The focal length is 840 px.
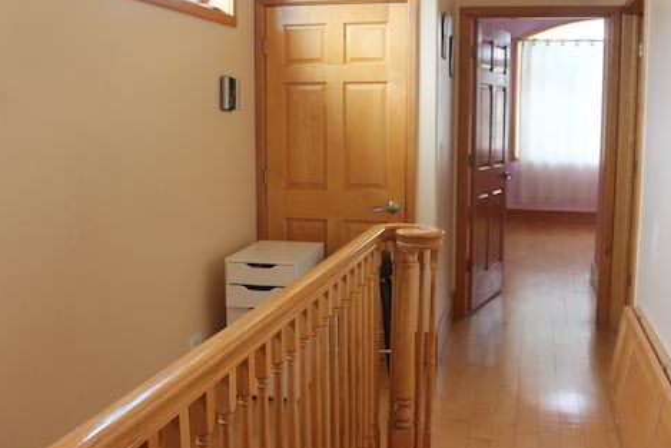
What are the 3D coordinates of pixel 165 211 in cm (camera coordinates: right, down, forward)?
(-72, -5, 356)

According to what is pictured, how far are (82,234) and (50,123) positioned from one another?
418 millimetres

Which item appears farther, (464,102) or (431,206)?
(464,102)

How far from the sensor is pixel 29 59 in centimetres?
262

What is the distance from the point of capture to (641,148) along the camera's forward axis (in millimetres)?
4361

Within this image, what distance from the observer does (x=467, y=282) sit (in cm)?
587

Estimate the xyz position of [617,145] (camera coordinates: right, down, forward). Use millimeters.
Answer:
(1815, -507, 5399)

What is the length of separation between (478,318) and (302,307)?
12.8 feet

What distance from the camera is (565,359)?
4.92 meters

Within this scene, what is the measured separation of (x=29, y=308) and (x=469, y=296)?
3.79 m

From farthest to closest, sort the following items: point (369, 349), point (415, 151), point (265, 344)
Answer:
1. point (415, 151)
2. point (369, 349)
3. point (265, 344)

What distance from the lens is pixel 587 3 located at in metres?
5.40

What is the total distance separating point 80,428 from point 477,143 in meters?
4.90

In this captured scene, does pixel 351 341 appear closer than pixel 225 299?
Yes

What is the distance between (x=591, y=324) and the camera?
226 inches

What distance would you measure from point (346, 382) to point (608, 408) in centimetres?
200

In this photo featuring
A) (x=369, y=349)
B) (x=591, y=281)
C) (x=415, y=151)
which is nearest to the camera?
(x=369, y=349)

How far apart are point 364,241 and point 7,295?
3.73ft

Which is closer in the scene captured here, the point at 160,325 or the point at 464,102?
the point at 160,325

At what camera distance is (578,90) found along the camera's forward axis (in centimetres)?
1037

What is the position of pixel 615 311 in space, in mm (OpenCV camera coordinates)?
(1866, 581, 5577)

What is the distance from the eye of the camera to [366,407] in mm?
2971

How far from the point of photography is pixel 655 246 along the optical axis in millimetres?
3699
